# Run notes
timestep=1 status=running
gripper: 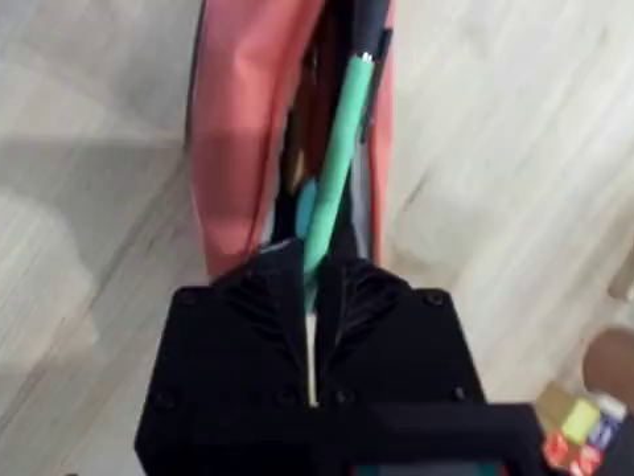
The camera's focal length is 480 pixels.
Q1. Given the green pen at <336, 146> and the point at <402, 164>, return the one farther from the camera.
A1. the point at <402, 164>

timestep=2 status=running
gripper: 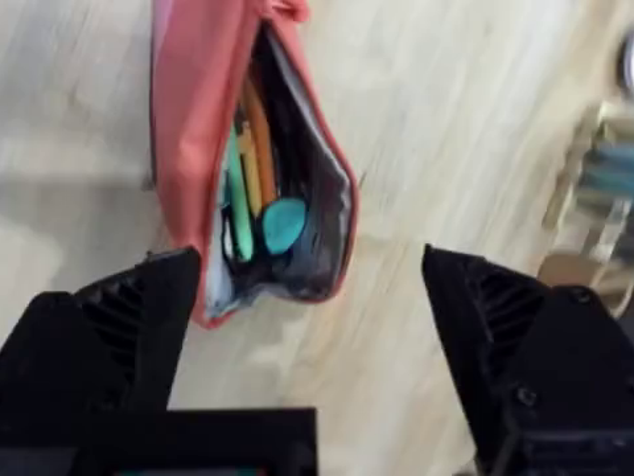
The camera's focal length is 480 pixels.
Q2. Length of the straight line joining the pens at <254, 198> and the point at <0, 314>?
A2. ~0.176 m

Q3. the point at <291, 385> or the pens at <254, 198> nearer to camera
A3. the pens at <254, 198>

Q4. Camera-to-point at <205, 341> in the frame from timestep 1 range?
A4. ~0.139 m

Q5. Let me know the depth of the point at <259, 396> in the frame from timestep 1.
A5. ~0.124 m

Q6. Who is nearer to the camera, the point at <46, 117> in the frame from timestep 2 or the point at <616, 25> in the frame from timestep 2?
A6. the point at <46, 117> in the frame from timestep 2

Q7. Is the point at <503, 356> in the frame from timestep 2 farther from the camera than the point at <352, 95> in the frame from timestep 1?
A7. no

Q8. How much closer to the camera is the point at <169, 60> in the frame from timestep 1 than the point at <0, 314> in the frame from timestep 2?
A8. 0.054 m

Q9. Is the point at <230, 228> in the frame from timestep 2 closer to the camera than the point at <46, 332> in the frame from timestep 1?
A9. no

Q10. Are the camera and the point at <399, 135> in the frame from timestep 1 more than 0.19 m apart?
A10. yes

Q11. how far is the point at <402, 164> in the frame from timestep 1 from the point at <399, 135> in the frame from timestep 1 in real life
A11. ~0.019 m

